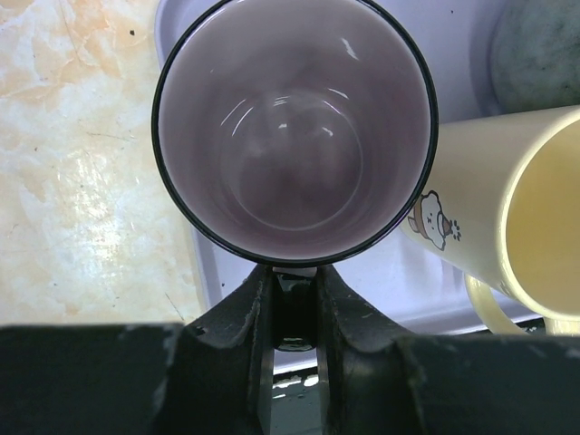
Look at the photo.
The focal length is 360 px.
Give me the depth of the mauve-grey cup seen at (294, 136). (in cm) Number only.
14.2
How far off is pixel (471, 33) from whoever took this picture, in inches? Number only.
7.9
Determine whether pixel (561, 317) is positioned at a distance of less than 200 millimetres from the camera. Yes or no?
Yes
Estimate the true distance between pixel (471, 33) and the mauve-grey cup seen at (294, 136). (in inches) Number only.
5.4
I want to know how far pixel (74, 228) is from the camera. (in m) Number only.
0.194
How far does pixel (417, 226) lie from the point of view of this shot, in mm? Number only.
182
